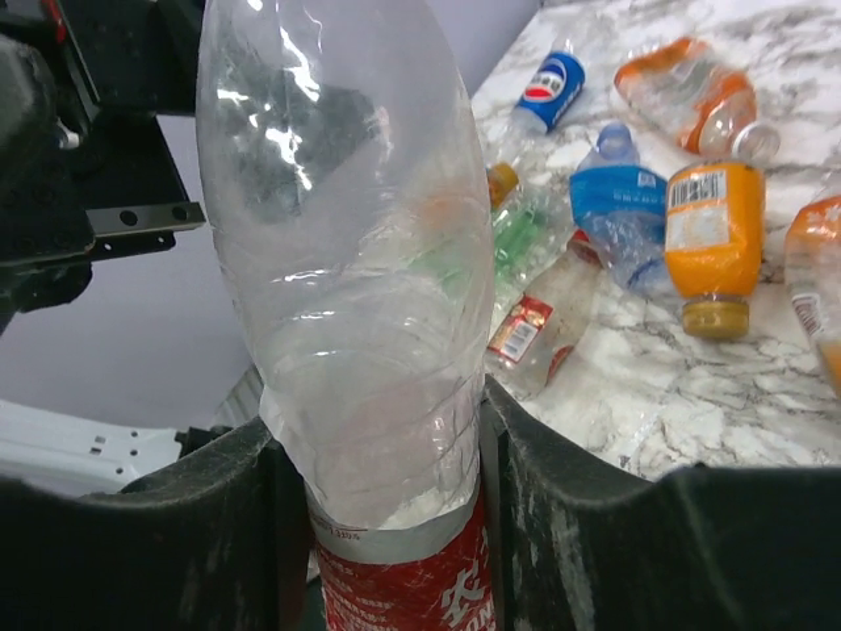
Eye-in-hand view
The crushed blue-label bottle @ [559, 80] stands 5.4 cm high.
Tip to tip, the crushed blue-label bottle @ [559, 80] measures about 7.5 cm.
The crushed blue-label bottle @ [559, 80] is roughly 5.1 cm across.
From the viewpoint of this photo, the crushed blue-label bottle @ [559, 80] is 57.5 cm away.
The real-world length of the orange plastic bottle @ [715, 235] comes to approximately 11.8 cm.
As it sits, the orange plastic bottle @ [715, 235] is 7.7 cm tall.
